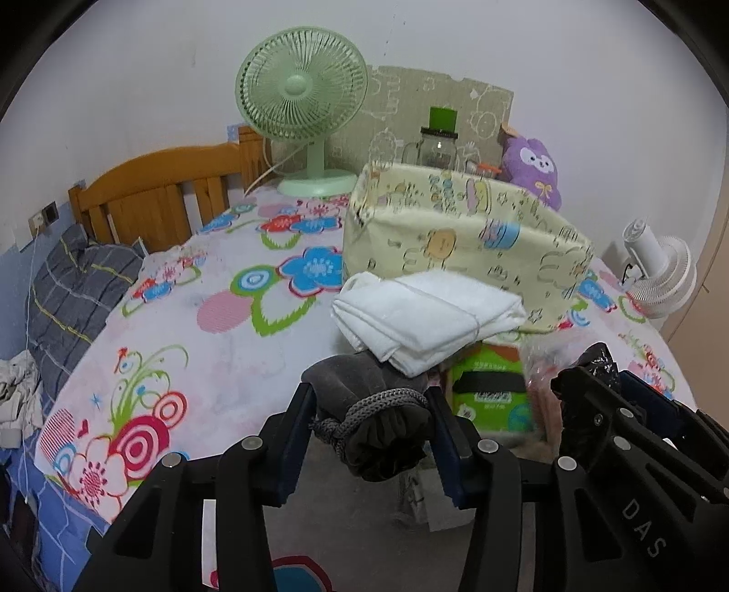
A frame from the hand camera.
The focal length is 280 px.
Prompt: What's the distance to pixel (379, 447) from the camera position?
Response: Approximately 9.1cm.

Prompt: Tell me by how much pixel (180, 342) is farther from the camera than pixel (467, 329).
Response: My estimate is 7.5cm.

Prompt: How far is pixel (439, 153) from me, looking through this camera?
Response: It's 44.0cm away.

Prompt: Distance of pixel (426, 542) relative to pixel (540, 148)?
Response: Straight line: 71.6cm.

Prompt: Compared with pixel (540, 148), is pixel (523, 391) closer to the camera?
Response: Yes.

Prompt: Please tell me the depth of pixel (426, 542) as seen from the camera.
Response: The depth is 10.7cm.

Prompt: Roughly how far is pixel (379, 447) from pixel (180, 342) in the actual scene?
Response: Straight line: 19.6cm.

